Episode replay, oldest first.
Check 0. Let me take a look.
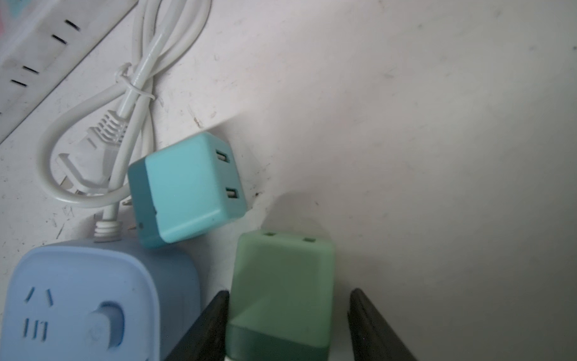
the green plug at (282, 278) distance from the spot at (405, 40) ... 11.5cm
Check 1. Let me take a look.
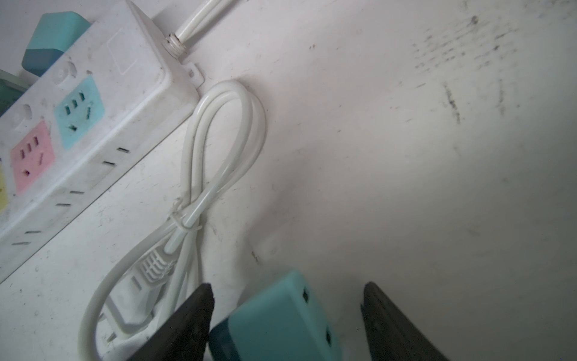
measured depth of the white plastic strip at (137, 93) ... 11.3cm
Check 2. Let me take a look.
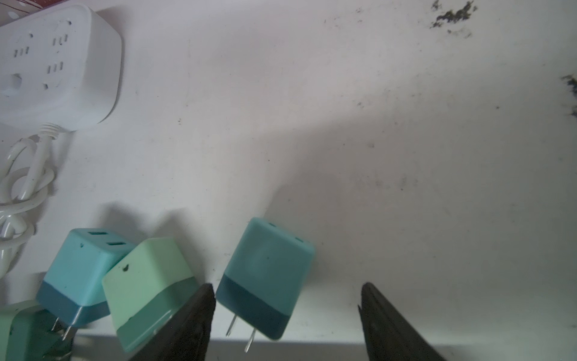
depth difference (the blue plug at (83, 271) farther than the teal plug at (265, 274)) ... 2.2cm
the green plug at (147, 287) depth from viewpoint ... 11.5cm
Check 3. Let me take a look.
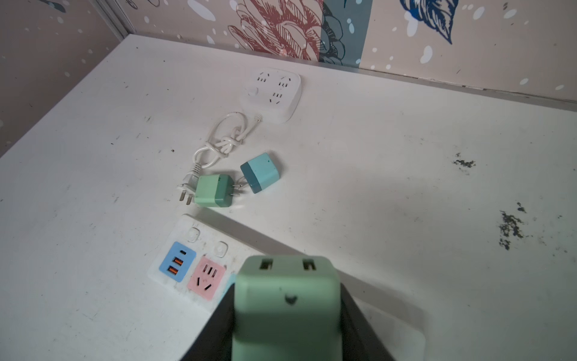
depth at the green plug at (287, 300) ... 7.3cm
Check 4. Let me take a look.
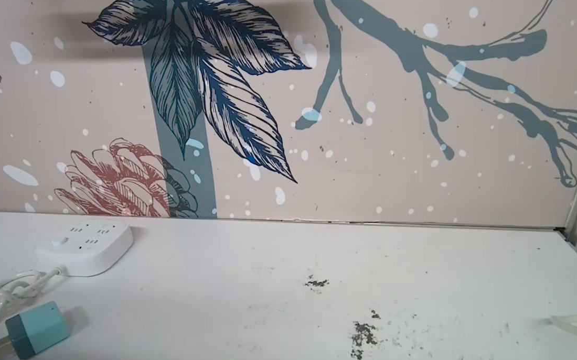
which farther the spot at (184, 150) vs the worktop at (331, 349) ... the spot at (184, 150)
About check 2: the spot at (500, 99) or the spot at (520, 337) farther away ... the spot at (500, 99)
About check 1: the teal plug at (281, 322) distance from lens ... 8.3cm
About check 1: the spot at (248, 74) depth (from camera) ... 13.3cm
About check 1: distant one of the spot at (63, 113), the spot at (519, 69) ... the spot at (63, 113)
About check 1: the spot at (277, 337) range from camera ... 8.2cm
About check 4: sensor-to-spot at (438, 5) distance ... 47.5cm
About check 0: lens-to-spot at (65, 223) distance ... 14.7cm
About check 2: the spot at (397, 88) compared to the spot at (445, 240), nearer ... the spot at (445, 240)
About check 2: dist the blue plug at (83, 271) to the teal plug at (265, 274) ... 12.0cm
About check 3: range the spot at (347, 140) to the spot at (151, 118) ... 36.9cm
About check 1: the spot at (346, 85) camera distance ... 11.7cm
